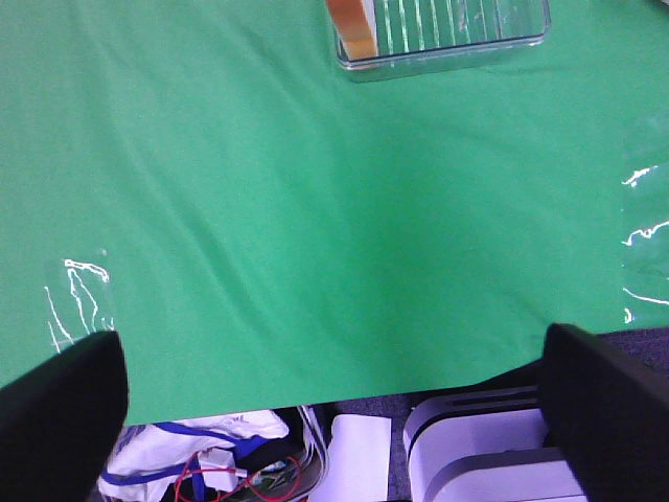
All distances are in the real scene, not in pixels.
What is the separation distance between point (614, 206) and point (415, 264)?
14.1cm

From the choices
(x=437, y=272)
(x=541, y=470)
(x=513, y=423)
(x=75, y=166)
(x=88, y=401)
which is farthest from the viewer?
(x=513, y=423)

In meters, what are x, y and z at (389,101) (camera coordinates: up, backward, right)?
(0.091, -0.372, 0.041)

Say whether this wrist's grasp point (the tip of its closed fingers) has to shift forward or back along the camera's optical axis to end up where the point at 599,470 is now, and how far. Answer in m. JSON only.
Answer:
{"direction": "back", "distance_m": 0.022}

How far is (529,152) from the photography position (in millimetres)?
363

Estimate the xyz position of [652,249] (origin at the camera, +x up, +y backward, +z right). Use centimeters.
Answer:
(-1.4, -35.3, 21.7)

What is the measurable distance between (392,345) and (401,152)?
0.448 ft

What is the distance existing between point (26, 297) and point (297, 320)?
0.655 ft

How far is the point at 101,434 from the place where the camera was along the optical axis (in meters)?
0.11

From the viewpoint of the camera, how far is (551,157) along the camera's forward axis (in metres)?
0.36

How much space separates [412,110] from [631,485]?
0.31 metres

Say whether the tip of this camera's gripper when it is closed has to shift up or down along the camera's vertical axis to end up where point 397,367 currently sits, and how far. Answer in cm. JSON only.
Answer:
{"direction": "down", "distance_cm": 6.5}

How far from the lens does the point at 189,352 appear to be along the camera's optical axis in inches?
14.53

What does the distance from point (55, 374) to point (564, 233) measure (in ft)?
1.11

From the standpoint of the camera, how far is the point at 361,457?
100.9 centimetres

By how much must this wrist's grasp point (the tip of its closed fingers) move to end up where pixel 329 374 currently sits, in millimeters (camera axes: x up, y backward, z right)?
(-71, -240, -2)

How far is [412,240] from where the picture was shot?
1.194 feet

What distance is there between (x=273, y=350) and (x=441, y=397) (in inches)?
23.23

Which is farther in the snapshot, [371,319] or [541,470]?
[541,470]

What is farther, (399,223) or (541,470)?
(541,470)

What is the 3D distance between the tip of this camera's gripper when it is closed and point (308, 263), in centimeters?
24.7

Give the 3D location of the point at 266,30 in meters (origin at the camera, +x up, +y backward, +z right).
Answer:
(0.145, -0.381, -0.049)

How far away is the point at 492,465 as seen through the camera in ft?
1.84

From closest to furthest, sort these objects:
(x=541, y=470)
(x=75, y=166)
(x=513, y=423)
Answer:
(x=75, y=166) < (x=541, y=470) < (x=513, y=423)

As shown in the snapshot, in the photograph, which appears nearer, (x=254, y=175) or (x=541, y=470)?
(x=254, y=175)

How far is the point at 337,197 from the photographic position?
1.212 ft

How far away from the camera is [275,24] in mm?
381
